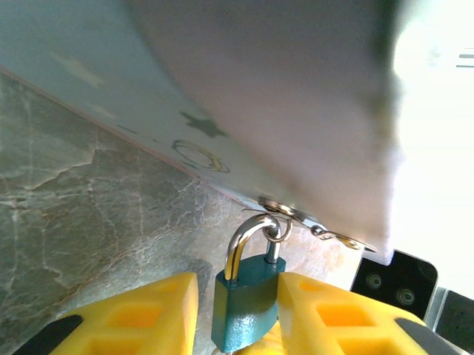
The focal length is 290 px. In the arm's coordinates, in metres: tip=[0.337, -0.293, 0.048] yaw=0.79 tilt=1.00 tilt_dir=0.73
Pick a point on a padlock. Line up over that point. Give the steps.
Padlock: at (248, 303)
Going straight down, the gripper lands at: (237, 285)
Gap right in the picture ≈ -0.001 m
Gap up in the picture ≈ -0.004 m
Picture right, in the arm's axes = (cos(yaw), sin(yaw)) = (cos(0.79), sin(0.79)) = (0.704, 0.710)
Picture up, in the arm's axes = (-sin(yaw), cos(yaw)) = (-0.710, 0.704)
Move = gap right · picture right + gap up · picture up = -0.001 · (0.704, 0.710) + (-0.004) · (-0.710, 0.704) = (0.002, -0.004) m
Target = tip + move = (0.337, -0.293) + (0.002, -0.004) = (0.339, -0.297) m
Distance to move = √(0.002² + (-0.004)²) = 0.004 m
Lined up before moving (within 0.02 m)? 0.004 < 0.02, so yes
